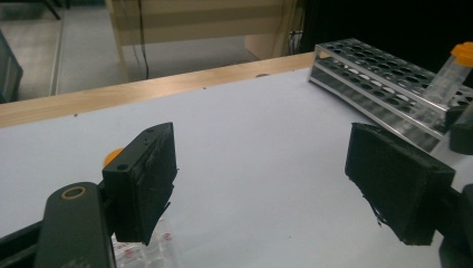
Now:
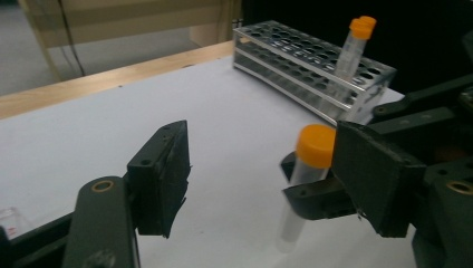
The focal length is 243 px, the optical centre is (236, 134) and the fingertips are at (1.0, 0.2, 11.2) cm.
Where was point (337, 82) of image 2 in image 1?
[427, 106]
